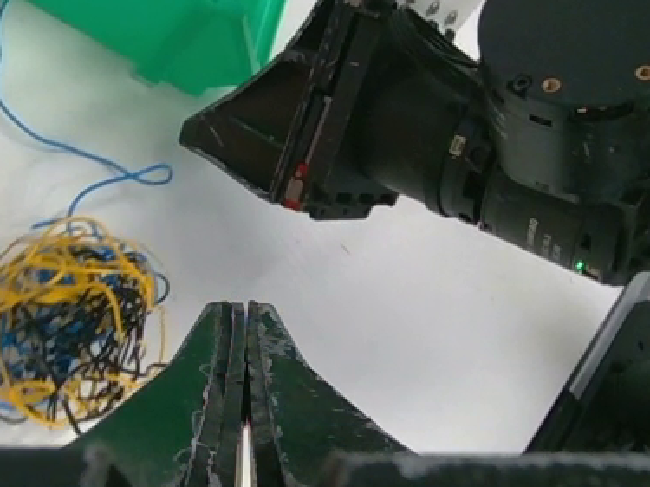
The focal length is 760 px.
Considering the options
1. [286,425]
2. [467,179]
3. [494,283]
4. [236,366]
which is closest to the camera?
[286,425]

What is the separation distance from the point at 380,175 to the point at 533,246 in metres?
0.067

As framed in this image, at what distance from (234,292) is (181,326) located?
0.126 ft

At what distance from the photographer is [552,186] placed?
0.245m

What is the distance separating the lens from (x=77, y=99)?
0.373m

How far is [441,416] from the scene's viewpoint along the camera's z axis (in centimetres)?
45.1

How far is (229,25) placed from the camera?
356 mm

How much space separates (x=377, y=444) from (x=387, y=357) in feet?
1.201

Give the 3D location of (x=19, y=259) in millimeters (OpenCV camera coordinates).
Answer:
(-129, 7, 308)

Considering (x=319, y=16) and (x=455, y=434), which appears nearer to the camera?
(x=319, y=16)

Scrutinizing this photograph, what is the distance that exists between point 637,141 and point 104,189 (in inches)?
9.64

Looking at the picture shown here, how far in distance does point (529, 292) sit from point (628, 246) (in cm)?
29.0

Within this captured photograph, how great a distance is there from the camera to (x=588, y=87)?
205mm

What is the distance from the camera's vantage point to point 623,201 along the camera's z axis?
24.7 cm

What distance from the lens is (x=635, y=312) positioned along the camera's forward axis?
608mm

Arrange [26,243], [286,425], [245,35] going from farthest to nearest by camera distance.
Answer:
[245,35], [26,243], [286,425]

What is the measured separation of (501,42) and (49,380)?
0.213 meters

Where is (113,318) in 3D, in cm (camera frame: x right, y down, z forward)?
(-8.7, 3.0, 30.2)

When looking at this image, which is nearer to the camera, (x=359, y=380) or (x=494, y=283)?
(x=359, y=380)

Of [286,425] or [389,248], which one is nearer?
[286,425]

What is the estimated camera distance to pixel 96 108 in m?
0.378

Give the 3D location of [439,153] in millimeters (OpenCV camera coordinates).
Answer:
(42, -34, 286)

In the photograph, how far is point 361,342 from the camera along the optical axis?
43.2cm
